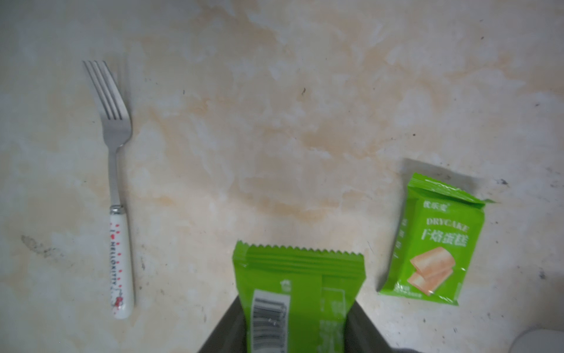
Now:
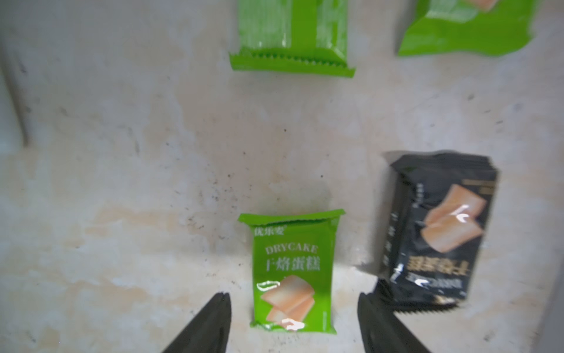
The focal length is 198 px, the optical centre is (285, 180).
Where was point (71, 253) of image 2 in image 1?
out of view
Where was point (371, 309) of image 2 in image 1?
on the gripper
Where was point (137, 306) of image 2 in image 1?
out of view
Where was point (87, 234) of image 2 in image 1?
out of view
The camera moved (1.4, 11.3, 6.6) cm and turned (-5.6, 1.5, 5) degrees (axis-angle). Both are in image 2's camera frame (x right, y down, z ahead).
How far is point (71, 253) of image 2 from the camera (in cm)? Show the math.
In image 1: out of view, so can't triangulate
Estimated depth ≈ 11.8 cm
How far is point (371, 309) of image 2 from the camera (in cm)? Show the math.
In image 1: it moves with the camera, so can't triangulate
Estimated depth ≈ 7.9 cm
